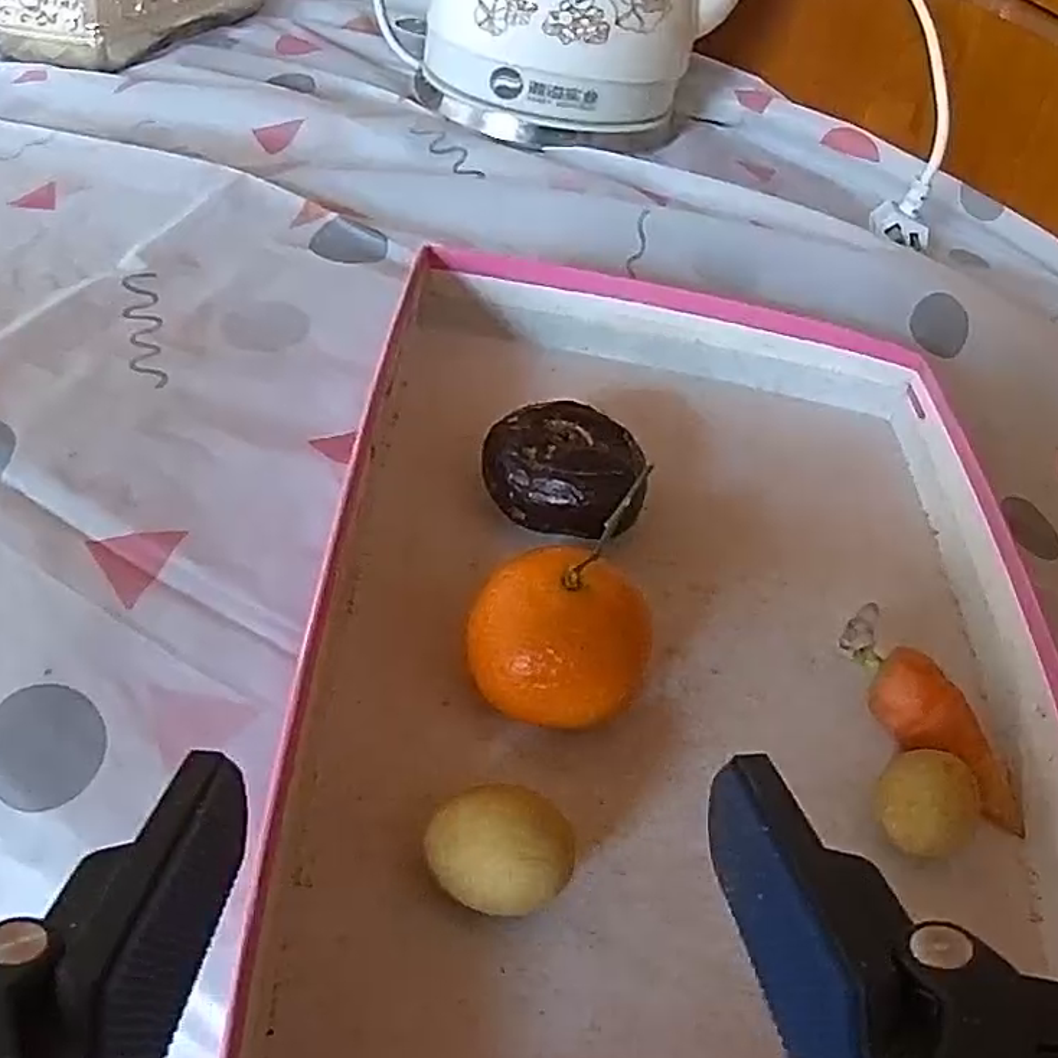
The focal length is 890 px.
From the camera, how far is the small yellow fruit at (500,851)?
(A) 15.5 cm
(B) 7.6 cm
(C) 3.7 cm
(A)
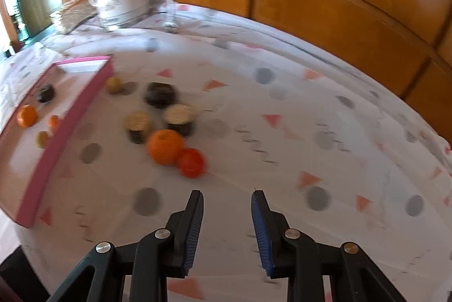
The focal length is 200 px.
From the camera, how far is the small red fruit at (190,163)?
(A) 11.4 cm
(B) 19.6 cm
(B)
